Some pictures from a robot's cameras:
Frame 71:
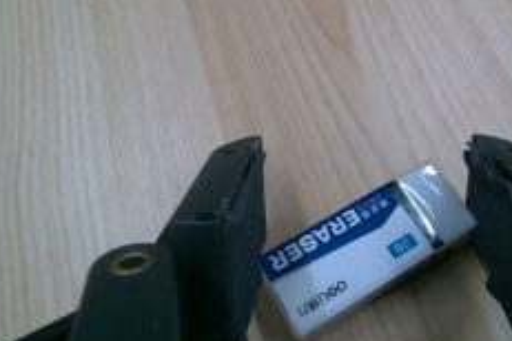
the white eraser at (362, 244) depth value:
9.6 centimetres
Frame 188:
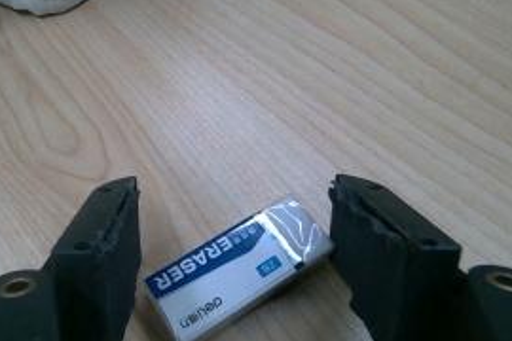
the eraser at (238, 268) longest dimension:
4.2 centimetres
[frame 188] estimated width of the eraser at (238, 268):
1.8 centimetres
